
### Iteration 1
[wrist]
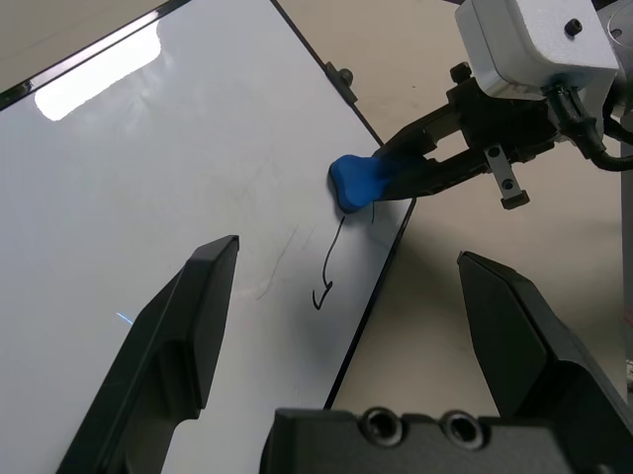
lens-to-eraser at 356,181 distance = 28 centimeters
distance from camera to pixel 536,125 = 21 centimeters

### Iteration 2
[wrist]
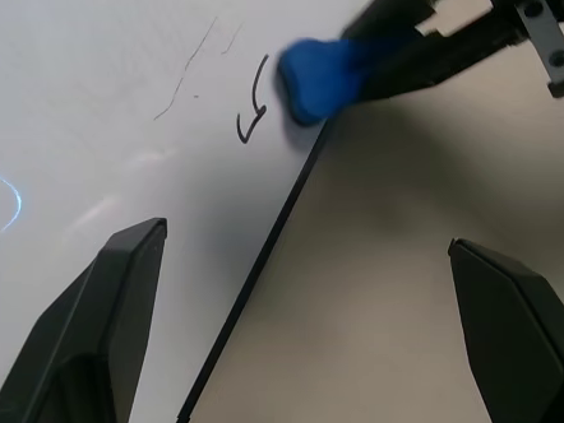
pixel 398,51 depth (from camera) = 24 centimeters
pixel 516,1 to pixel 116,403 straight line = 20 centimeters

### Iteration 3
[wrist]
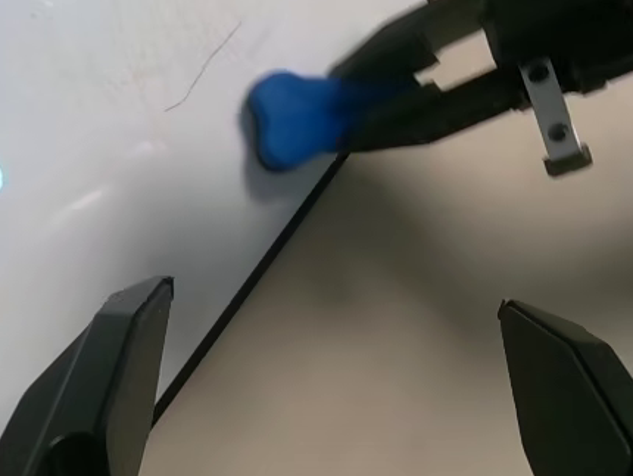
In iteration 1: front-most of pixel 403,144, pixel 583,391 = pixel 583,391
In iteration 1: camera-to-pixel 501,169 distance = 22 centimeters
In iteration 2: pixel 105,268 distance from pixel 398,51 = 19 centimeters
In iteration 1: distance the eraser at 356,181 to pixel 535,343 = 21 centimeters
